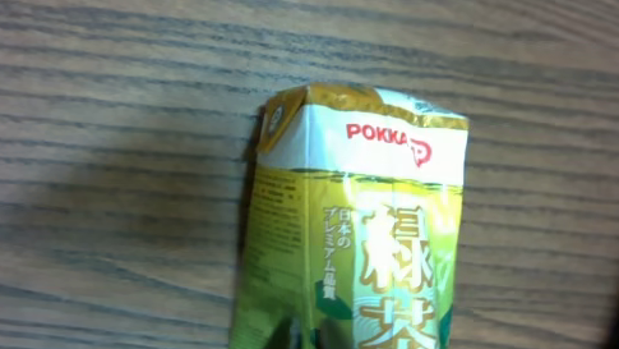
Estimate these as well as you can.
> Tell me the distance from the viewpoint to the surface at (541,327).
~174 millimetres.
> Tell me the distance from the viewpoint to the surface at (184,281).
~140 millimetres.
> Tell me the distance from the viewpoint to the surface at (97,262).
~134 millimetres.
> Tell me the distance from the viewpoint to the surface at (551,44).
~177 millimetres.
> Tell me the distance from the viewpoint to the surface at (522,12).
~174 millimetres.
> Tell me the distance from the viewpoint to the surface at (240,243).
~145 millimetres.
